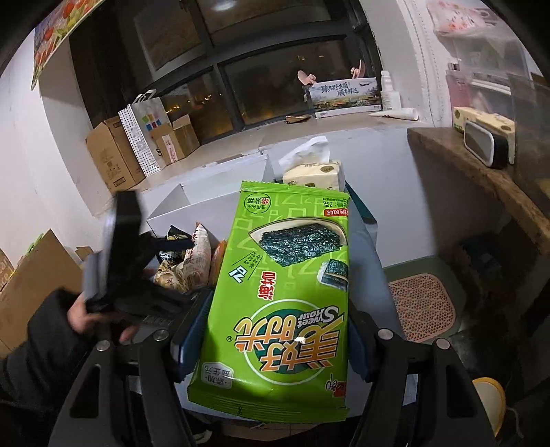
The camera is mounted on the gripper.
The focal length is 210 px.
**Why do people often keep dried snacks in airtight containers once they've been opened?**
It keeps moisture out so the snacks stay crisp.

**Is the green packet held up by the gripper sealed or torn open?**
The green packet looks sealed.

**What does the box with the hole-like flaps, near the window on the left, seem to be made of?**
Brown cardboard

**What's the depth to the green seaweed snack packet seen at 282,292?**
Close to 10.2cm.

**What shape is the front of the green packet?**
Roughly rectangular

